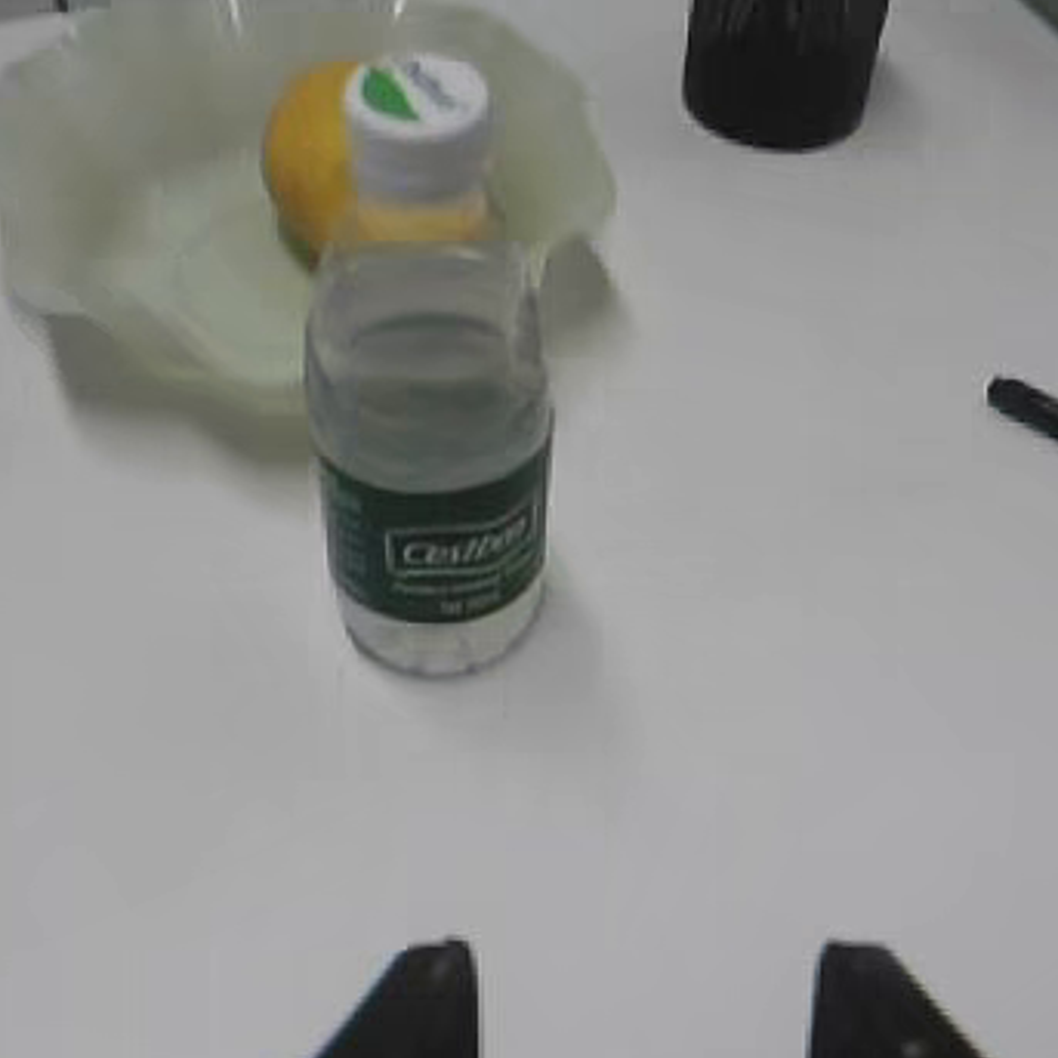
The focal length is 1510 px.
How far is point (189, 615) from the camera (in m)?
0.446
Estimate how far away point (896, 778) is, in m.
0.427
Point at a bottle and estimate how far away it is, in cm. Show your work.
Location: (424, 356)
Edges: (308, 381), (537, 349)
Apparent span = sqrt((537 - 308)**2 + (381 - 349)**2) = 231 px
Physical span ~ 5.6 cm
Depth = focal length * physical span / apparent span = 1510 * 5.6 / 231 = 36.6 cm
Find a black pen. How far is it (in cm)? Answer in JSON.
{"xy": [1013, 396], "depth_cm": 52.2}
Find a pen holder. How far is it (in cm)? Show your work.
Location: (778, 32)
Edges: (689, 57), (874, 57)
Apparent span = 874 - 689 = 185 px
Physical span ~ 7.3 cm
Depth = focal length * physical span / apparent span = 1510 * 7.3 / 185 = 59.6 cm
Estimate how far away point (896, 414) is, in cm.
52.1
